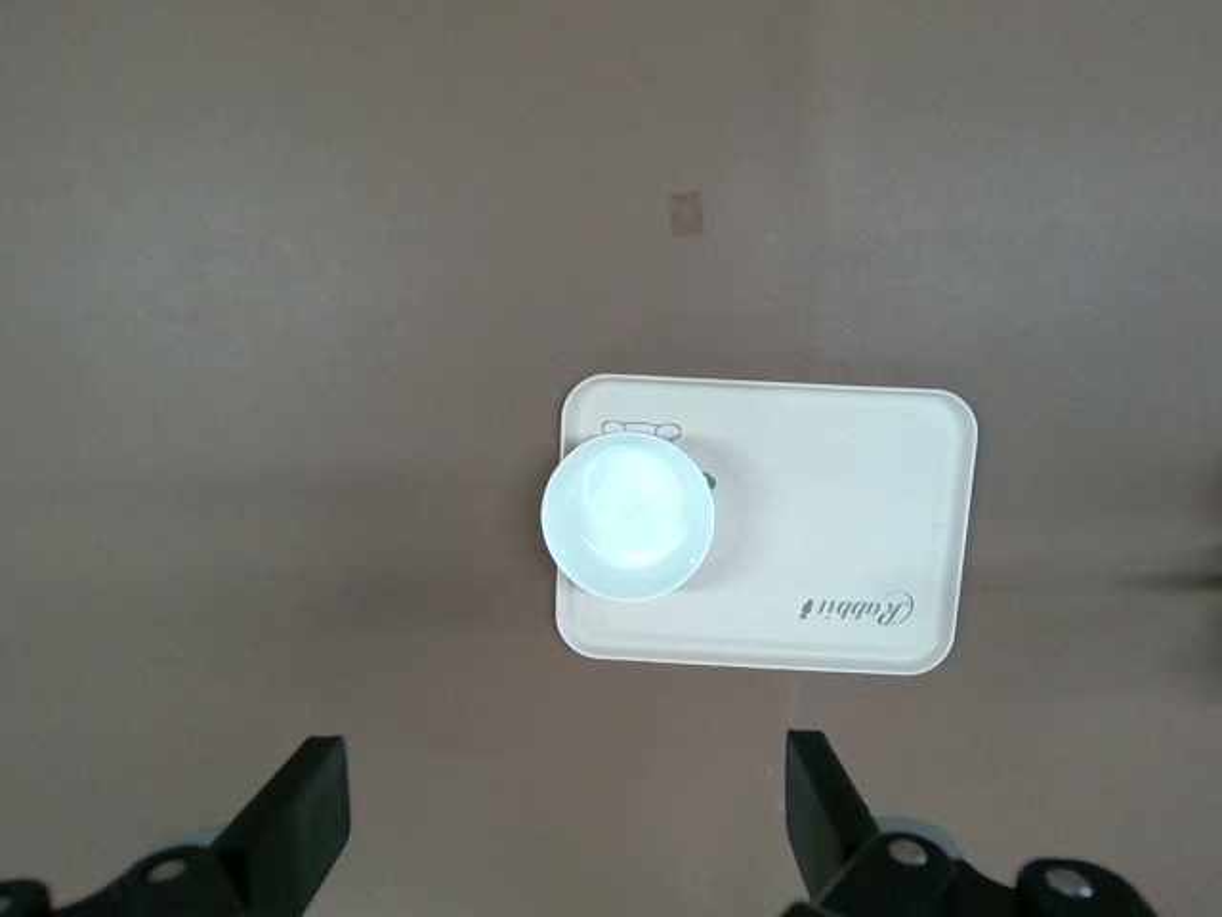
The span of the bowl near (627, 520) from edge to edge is 12.0 centimetres.
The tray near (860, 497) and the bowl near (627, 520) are 17.6 centimetres apart.
